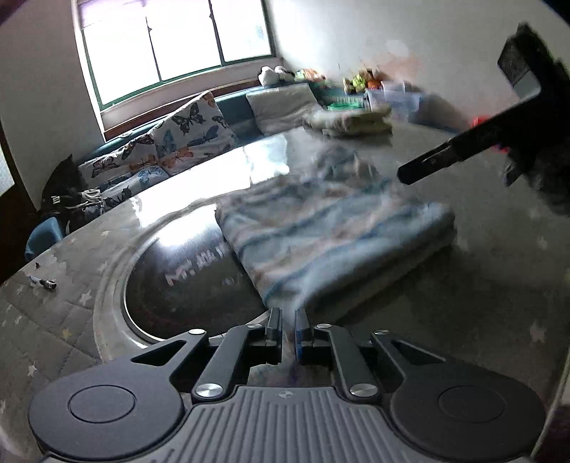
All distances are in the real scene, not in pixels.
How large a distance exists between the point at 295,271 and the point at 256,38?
336.9 centimetres

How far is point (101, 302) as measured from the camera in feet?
0.842

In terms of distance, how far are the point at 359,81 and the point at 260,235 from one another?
2219mm

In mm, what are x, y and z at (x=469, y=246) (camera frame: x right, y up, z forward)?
(198, 3, 238)

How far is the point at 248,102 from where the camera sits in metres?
1.929

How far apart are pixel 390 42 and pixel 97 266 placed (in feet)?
7.511

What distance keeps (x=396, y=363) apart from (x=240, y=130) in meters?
2.192

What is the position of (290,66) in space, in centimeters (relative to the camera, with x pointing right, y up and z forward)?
(2.6, 213.9, 253.7)

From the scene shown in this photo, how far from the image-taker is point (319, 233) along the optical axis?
231mm

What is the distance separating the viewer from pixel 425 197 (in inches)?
12.60

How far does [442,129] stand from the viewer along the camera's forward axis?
4.895 ft

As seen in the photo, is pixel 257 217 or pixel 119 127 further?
pixel 119 127

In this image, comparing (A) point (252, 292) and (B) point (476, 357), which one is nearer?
(B) point (476, 357)

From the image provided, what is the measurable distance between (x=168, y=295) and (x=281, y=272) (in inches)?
5.61

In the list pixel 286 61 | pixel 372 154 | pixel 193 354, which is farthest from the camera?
pixel 286 61

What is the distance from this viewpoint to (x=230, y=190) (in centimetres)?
42.3

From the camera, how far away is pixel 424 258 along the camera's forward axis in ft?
0.700

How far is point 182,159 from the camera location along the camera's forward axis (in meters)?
1.655

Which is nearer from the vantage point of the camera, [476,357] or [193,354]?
[193,354]

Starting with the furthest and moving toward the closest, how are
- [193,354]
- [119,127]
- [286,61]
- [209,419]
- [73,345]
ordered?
[286,61]
[119,127]
[73,345]
[193,354]
[209,419]

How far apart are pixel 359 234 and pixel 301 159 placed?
0.309 m

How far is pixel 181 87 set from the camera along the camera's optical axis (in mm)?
2159

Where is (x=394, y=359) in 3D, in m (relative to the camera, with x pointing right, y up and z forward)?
(0.034, -0.034, 0.073)
